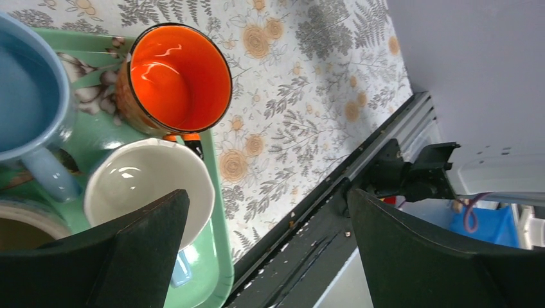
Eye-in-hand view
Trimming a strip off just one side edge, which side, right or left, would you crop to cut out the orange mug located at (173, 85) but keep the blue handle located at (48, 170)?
right
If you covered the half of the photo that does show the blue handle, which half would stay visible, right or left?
right
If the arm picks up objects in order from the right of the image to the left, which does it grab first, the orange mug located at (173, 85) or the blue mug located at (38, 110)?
the orange mug
